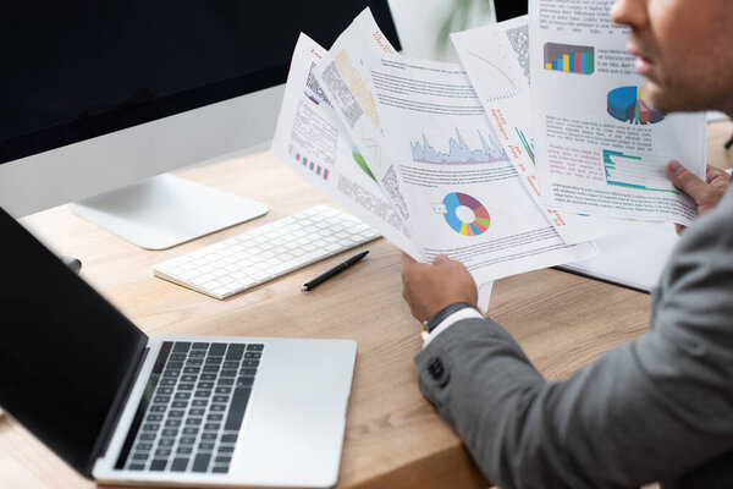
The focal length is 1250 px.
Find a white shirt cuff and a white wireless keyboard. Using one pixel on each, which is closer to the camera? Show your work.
White shirt cuff: pixel (451, 322), depth ≈ 118.0 cm
White wireless keyboard: pixel (265, 252), depth ≈ 143.3 cm
Comparison: 118.0 < 143.3
Answer: white shirt cuff
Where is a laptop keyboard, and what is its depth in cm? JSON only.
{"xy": [192, 407], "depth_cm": 113.8}
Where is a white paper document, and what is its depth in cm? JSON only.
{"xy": [441, 158], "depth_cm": 135.5}
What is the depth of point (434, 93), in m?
1.382
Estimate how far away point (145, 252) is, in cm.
145.4
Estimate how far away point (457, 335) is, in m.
1.161
